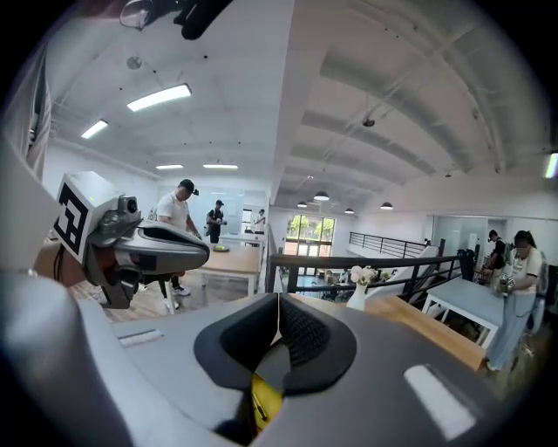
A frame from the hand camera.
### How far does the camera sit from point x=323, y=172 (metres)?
5.36

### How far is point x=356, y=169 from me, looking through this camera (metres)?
4.26

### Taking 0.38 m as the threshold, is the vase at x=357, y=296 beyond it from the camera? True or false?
true

